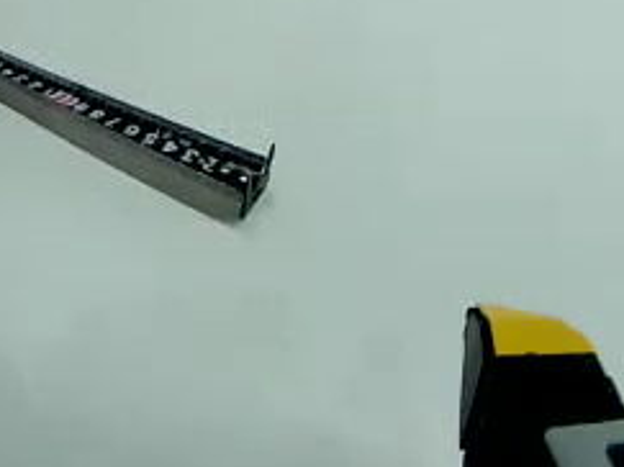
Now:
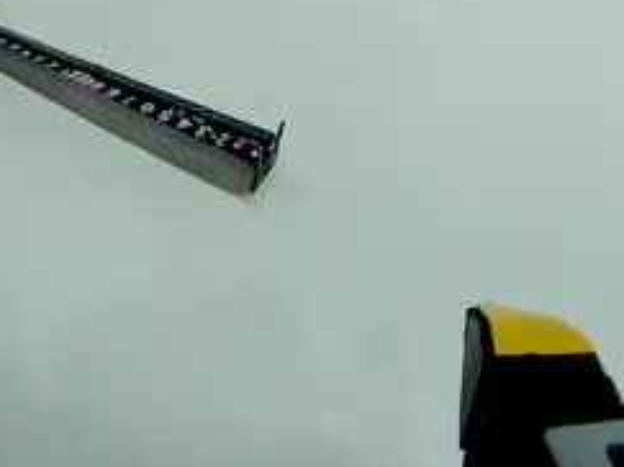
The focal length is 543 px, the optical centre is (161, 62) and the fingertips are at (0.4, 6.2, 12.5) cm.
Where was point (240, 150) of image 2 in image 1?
[229, 175]
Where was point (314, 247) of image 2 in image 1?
[306, 273]
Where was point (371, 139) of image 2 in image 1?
[365, 157]
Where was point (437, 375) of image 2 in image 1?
[435, 380]
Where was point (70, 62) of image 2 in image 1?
[53, 82]
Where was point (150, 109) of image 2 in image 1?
[135, 131]
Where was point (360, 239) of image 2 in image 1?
[355, 263]
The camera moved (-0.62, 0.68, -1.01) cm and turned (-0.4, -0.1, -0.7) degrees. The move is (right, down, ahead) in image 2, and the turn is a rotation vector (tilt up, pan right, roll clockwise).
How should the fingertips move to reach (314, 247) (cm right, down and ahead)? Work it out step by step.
Same point in image 1: (306, 273)
Lens distortion: too large to triangulate
Depth ≈ 20.3 cm
Right of the camera ≈ 6.2 cm
Down from the camera ≈ 7.4 cm
From the fingertips = (right, down, depth) - fingertips = (6.2, 7.4, 20.3) - (0.4, 6.2, 12.5) = (5.8, 1.2, 7.8) cm
Between the fingers? no
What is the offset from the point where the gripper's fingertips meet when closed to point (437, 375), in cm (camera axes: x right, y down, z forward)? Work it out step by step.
Same point in image 1: (435, 380)
Lens distortion: too large to triangulate
Depth ≈ 15.4 cm
Right of the camera ≈ 10.0 cm
Down from the camera ≈ 11.4 cm
From the fingertips = (right, down, depth) - fingertips = (10.0, 11.4, 15.4) - (0.4, 6.2, 12.5) = (9.6, 5.2, 2.9) cm
Between the fingers? no
